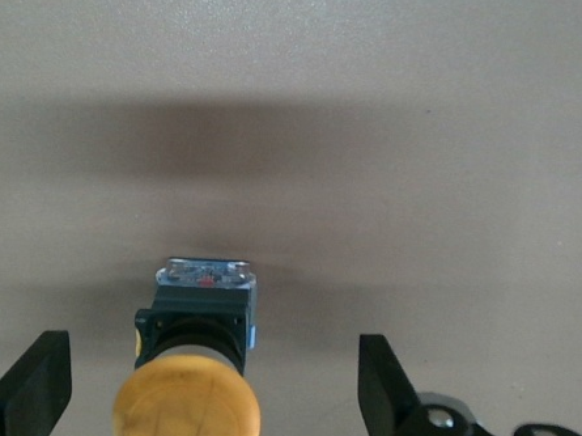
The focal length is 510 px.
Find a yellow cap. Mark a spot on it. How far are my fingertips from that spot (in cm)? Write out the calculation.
Where the fingertips would meet: at (219, 348), depth ≈ 16.4 cm
Yellow cap: at (187, 417), depth ≈ 12.9 cm
Forward = object depth - fingertip depth = 12.9 - 16.4 = -3.5 cm
Right of the fingertips ≈ -0.6 cm
Down from the fingertips ≈ 0.5 cm
Total distance = √(forward² + right² + down²) = √((-3.5)² + (-0.6)² + 0.5²) = 3.6 cm
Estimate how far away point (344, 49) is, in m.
0.19
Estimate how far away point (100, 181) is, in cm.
19.5
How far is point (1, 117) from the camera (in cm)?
18.9
